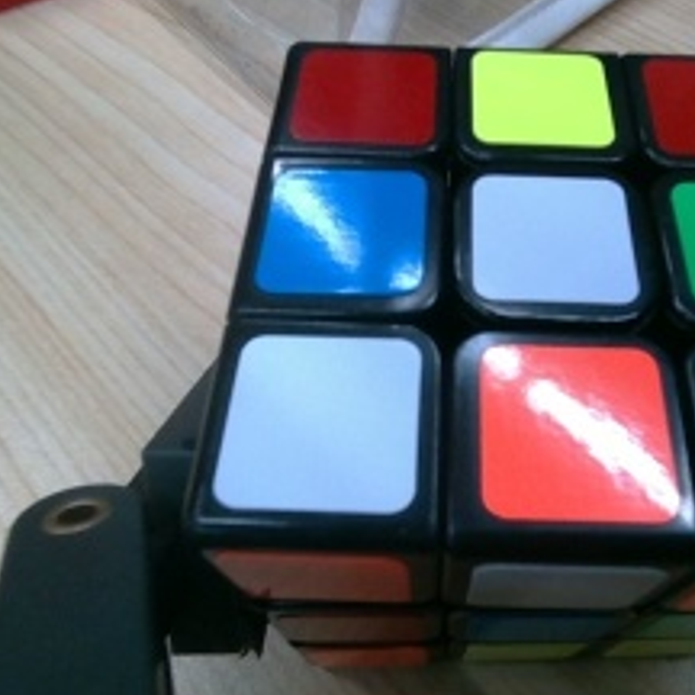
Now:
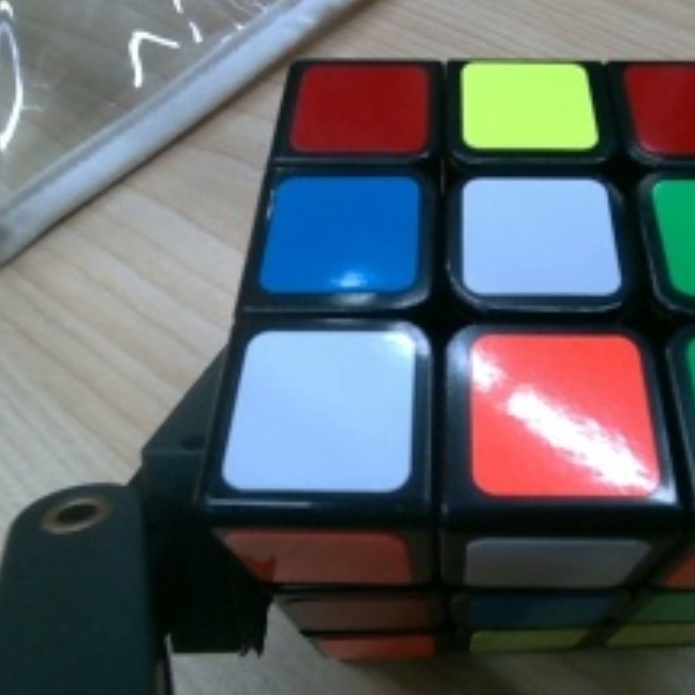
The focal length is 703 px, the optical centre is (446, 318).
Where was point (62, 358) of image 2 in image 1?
[216, 318]
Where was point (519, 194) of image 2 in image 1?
moved
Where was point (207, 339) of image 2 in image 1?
hidden
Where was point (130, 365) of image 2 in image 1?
hidden
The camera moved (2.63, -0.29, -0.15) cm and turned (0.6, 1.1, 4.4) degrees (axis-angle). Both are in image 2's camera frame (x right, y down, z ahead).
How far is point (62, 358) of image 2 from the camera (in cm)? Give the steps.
Same point in image 1: (216, 318)
Lens distortion: small
Corrected for the turn = (216, 318) rotated by (-0.6, -1.1, -4.4) degrees = (202, 344)
Parallax in x = 202 - 62 = 140 px
Pixels from centre = 202 - 446 = -244 px
Depth = (focal length * move right - pixels from centre * move ahead) / parallax = (703 * 2.63 - (-244) * (-0.15)) / 140 = (1848.89 - 36.6) / 140 = 1812.29 / 140 = 12.9 cm
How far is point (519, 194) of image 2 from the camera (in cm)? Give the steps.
Same point in image 1: it moved, so can't triangulate
Depth by eye ~ 7.3 cm
